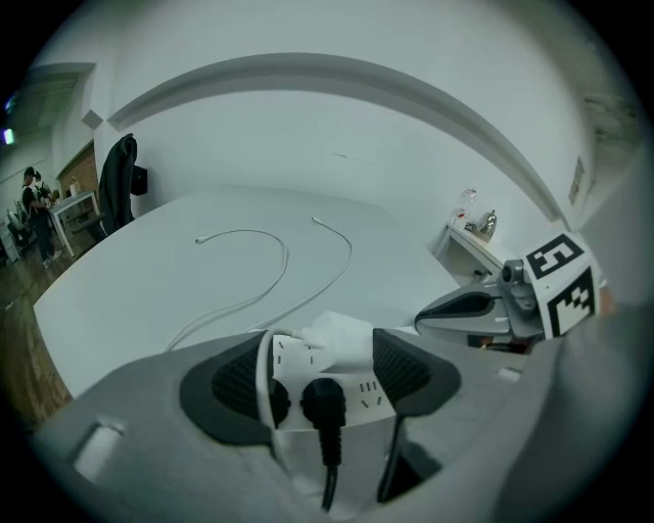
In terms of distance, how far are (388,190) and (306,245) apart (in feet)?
2.666

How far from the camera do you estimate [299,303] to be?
214 mm

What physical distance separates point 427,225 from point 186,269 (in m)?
1.286

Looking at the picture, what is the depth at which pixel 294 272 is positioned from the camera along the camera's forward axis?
0.272m

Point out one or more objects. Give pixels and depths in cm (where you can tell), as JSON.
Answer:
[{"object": "thin white cable", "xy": [286, 256]}, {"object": "white table", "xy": [393, 255], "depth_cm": 38.9}, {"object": "white power strip", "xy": [367, 395], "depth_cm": 10.7}]

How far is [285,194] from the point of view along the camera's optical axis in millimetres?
743

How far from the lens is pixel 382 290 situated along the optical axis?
0.884 feet

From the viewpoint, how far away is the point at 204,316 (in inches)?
6.49

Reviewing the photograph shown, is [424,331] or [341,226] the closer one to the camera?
[424,331]

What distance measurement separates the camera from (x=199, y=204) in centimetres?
48.8

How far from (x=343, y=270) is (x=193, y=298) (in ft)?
0.851

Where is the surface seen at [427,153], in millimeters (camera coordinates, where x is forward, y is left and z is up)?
(743, -625, 652)

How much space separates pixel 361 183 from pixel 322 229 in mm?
631

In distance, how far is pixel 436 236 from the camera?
40.67 inches

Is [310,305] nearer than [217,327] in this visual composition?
No

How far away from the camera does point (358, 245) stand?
401 millimetres

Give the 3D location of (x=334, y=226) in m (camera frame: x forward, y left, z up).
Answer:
(0.484, -0.026, 0.104)

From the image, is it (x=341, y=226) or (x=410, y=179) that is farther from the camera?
(x=410, y=179)
